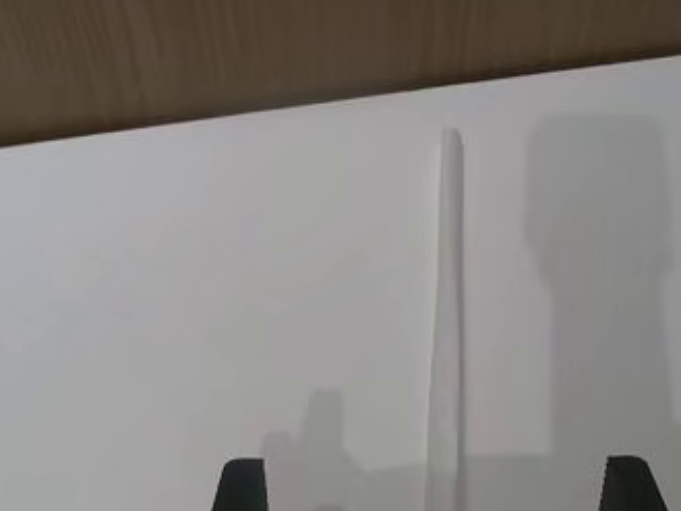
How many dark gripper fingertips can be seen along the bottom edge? There are two dark fingertips.
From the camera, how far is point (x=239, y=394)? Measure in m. Approx. 0.234 m
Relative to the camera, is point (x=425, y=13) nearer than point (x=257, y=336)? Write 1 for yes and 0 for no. 0
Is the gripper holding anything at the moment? No, nothing is gripped
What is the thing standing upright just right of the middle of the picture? A long, thin white stick or tube
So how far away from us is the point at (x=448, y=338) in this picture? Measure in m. Approx. 0.245 m
